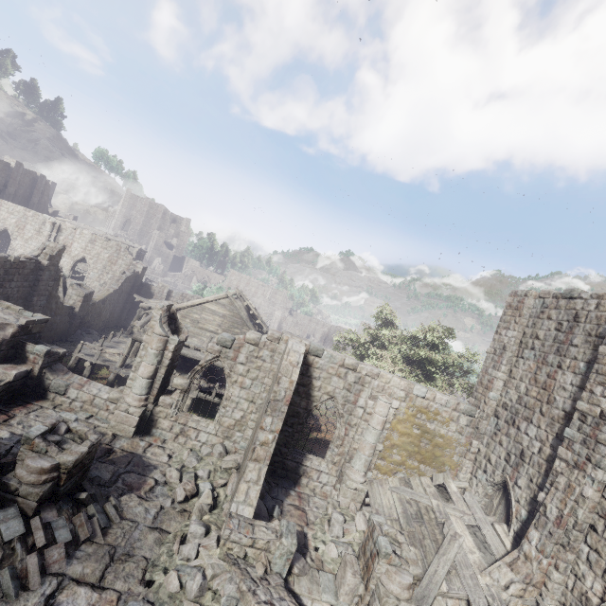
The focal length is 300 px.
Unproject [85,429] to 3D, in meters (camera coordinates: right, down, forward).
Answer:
(-6.35, 3.70, 8.86)

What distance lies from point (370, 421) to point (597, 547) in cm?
737

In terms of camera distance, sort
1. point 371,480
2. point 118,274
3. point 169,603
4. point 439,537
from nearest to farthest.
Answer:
point 169,603, point 439,537, point 371,480, point 118,274

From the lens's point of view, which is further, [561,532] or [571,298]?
[571,298]

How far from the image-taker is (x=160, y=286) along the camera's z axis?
36.6 meters

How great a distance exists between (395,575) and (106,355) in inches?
756

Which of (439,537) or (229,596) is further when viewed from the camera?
(439,537)

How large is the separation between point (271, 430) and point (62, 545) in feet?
18.9

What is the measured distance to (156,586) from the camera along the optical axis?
7328mm

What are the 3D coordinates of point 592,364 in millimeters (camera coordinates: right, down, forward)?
(10039, 2120, 10516)

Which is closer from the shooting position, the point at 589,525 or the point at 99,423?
the point at 589,525

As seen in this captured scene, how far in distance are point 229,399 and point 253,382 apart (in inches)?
49.4

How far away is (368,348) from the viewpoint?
76.5ft

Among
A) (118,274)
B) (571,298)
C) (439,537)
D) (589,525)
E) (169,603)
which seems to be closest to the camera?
(169,603)

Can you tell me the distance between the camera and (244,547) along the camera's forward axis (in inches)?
333

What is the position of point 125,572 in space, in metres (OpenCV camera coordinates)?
(-4.34, 6.59, 7.41)

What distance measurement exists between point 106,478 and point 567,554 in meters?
14.4

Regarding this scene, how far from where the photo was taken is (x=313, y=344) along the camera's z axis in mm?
13547

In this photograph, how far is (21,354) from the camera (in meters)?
12.3

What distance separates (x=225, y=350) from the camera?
13.1 meters

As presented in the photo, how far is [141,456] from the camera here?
37.7 ft

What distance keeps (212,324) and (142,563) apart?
14.8m

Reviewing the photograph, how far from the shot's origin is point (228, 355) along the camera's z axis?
43.1 ft
